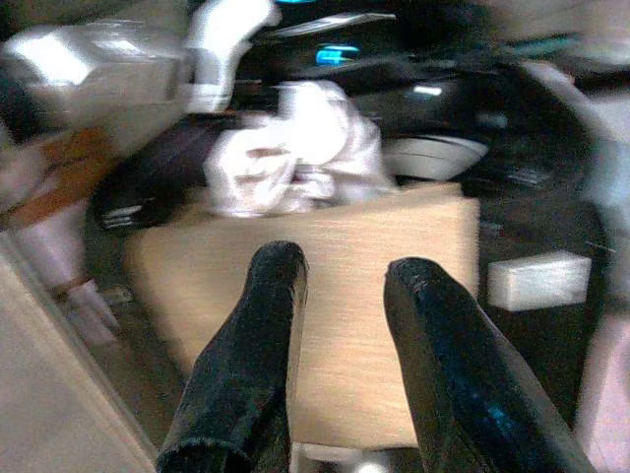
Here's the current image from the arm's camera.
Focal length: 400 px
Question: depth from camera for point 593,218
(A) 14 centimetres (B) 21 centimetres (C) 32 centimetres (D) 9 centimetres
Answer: C

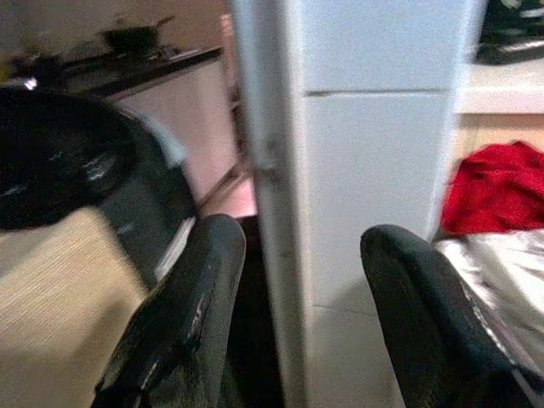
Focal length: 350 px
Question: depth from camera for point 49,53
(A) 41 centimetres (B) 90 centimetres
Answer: B

